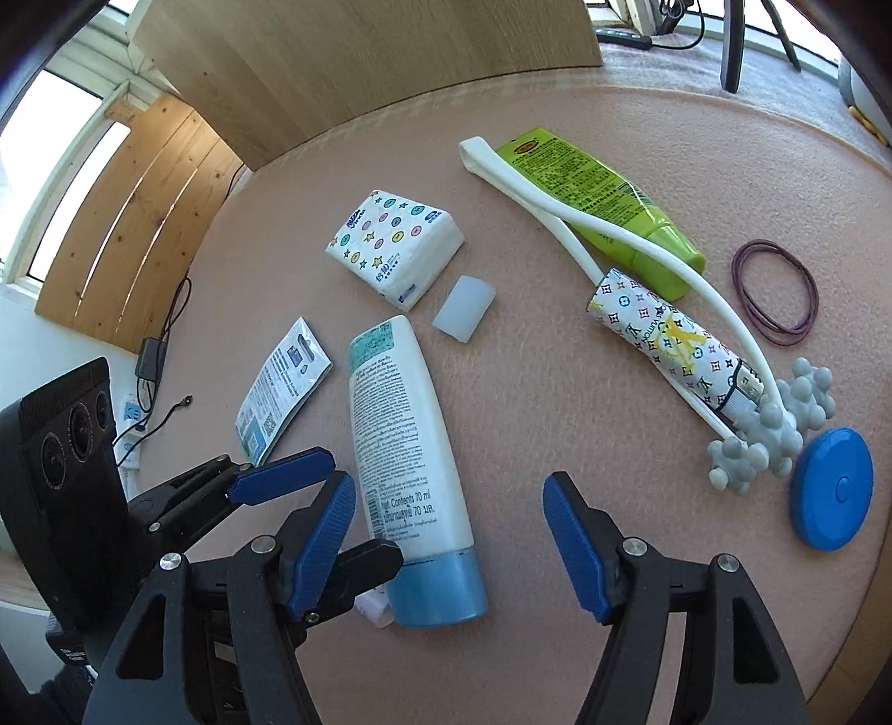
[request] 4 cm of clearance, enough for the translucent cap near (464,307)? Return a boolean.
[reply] true
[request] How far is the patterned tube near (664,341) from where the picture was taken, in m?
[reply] 0.109 m
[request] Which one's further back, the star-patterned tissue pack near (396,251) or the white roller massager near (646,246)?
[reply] the star-patterned tissue pack
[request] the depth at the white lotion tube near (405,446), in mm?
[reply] 136 mm
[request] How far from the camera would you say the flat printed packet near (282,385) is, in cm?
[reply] 21.0 cm
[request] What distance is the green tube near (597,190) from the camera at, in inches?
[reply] 5.4 in
